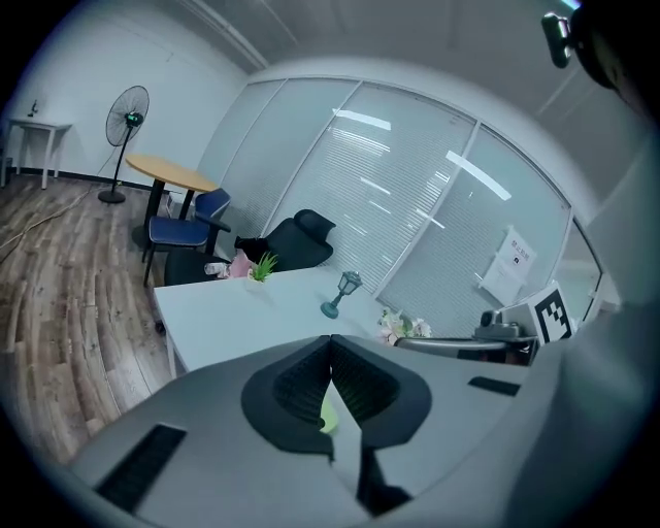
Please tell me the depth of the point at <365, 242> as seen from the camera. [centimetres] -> 106.4 cm.
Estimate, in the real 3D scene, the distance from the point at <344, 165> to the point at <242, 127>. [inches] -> It comes to 68.6 in.
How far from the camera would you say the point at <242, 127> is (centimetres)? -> The camera is 156.7 cm from the point at <242, 127>.
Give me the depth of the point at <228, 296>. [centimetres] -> 35.4 cm from the camera.
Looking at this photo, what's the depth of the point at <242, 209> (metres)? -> Depth: 1.527 m.
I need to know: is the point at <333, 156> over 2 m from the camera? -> No.
